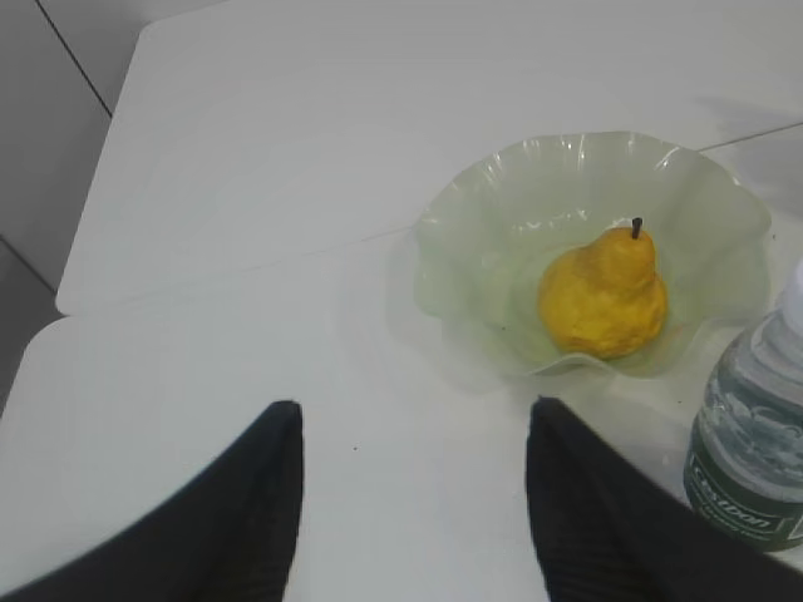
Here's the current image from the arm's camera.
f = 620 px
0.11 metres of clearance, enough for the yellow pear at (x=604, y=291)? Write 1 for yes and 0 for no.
1
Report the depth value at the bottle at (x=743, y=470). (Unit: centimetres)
Maybe 23.9 centimetres.
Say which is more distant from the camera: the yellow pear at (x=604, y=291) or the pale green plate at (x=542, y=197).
I think the pale green plate.
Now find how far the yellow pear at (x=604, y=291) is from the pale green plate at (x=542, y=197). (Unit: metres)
Straight line: 0.142 metres.
